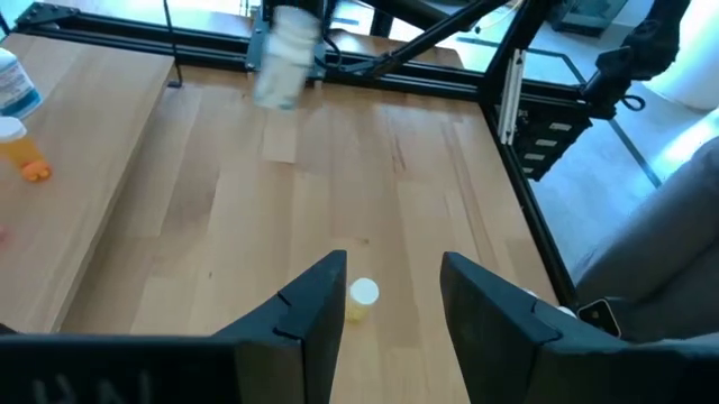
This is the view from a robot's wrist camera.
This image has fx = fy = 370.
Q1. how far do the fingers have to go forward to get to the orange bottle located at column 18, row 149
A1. Still 22 cm.

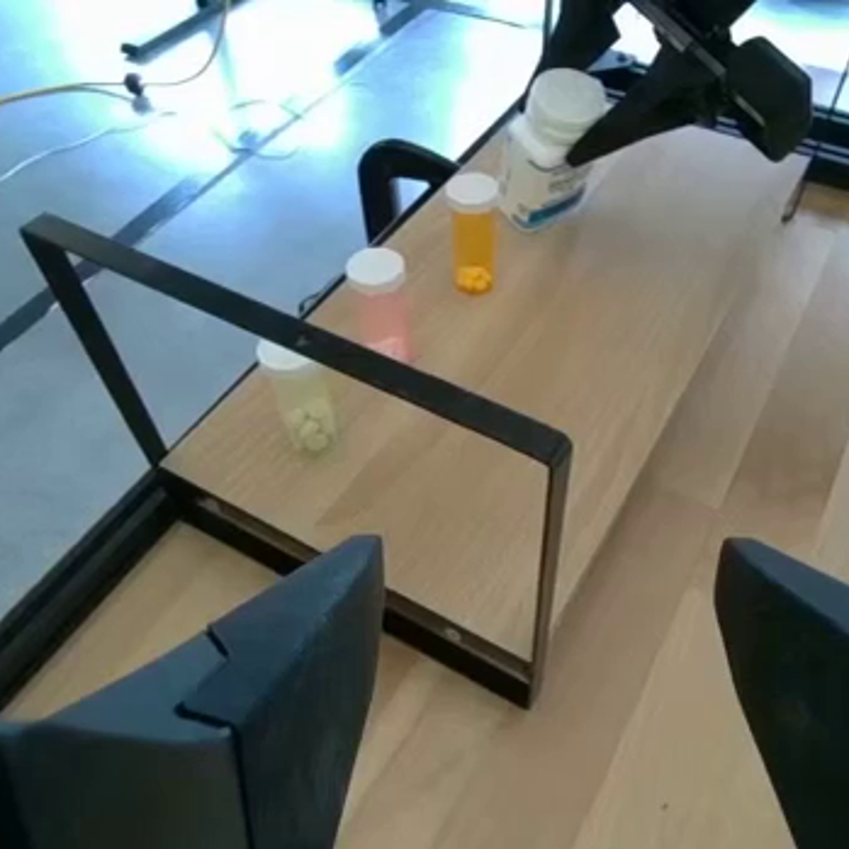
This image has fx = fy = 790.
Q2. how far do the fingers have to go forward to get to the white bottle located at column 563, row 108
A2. Still 35 cm.

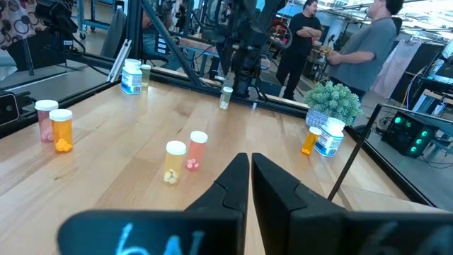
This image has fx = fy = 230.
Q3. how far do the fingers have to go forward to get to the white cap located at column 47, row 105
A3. Still 22 cm.

